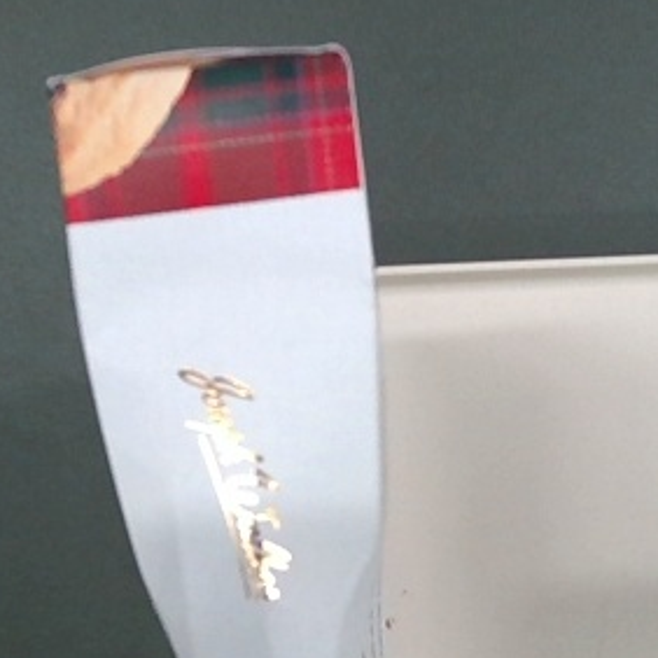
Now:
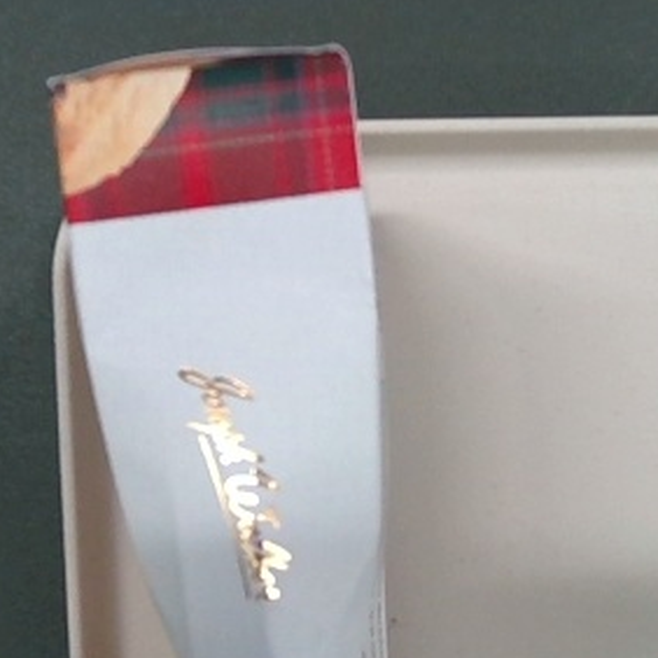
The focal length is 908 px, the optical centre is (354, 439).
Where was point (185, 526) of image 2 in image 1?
moved
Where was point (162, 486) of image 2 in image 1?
moved
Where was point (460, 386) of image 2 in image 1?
[443, 437]
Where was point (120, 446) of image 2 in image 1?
moved
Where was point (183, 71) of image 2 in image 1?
moved
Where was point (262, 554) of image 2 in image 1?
moved
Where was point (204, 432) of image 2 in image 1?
moved
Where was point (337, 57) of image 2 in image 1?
moved
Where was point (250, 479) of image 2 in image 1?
moved
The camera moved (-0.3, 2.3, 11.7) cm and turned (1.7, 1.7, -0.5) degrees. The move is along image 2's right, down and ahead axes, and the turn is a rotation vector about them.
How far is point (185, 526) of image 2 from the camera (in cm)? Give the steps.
Match in image 1: it moved, so can't triangulate
Estimated depth ≈ 11.8 cm
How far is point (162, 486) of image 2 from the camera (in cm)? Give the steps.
Match in image 1: it moved, so can't triangulate
Estimated depth ≈ 11.8 cm
